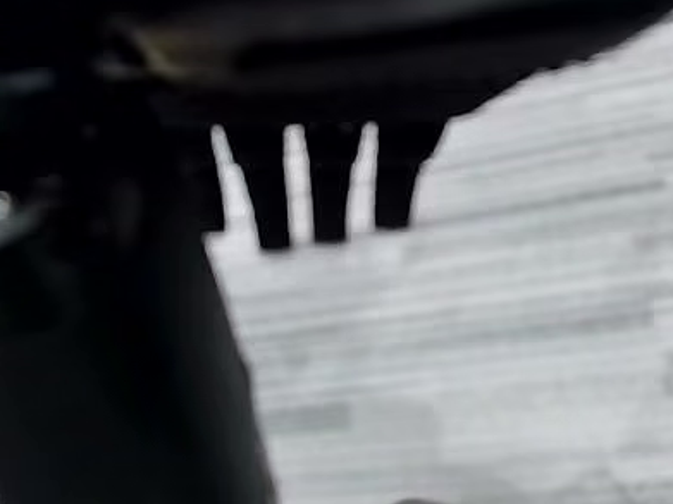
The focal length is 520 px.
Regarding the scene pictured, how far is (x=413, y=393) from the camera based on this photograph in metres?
0.650

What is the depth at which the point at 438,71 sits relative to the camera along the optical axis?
0.064m

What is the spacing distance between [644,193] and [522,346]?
259mm

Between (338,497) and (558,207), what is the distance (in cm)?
45.8

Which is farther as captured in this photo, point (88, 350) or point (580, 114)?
point (580, 114)

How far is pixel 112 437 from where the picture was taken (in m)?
0.068

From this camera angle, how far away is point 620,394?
62.7 cm

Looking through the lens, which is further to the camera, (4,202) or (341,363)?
(341,363)

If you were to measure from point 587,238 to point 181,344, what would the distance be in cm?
69.6

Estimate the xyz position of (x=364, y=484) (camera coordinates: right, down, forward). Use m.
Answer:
(0.032, 0.273, 0.632)

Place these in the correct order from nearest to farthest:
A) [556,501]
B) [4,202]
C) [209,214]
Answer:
[4,202] → [209,214] → [556,501]

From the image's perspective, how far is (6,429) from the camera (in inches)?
2.47

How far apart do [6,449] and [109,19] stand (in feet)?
0.174

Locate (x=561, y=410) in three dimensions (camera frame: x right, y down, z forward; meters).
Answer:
(0.264, 0.184, 0.629)

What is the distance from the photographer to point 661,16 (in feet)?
0.207

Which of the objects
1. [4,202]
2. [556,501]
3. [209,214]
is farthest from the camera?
[556,501]

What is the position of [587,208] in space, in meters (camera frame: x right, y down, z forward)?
(0.327, -0.057, 0.685)

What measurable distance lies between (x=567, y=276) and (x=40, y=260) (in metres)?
0.692

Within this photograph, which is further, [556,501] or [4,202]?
[556,501]

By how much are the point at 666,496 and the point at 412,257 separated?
382mm

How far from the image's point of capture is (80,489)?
0.070m

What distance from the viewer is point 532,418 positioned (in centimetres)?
63.0

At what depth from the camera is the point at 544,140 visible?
28.07 inches
